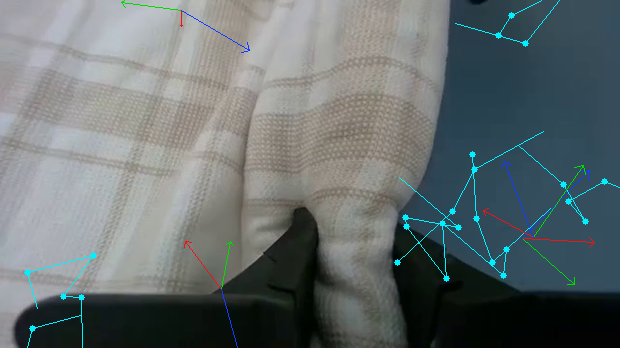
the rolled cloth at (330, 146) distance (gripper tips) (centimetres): 3.4
